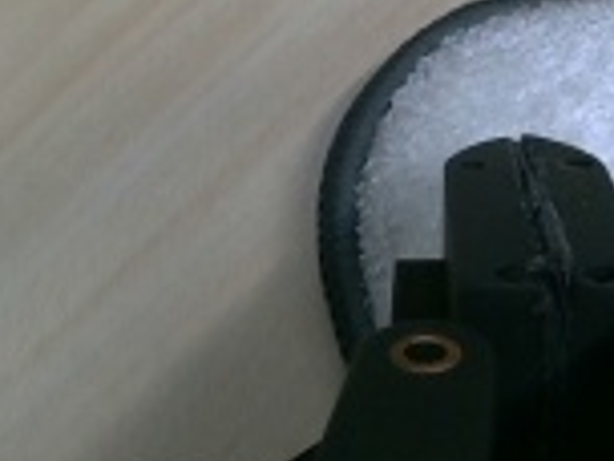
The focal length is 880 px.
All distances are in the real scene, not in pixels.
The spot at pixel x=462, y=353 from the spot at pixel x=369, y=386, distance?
Around 9mm, point to point.
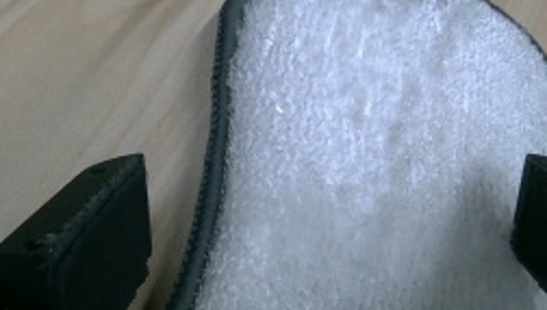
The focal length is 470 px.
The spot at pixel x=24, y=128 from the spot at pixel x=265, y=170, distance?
Around 60mm, point to point.
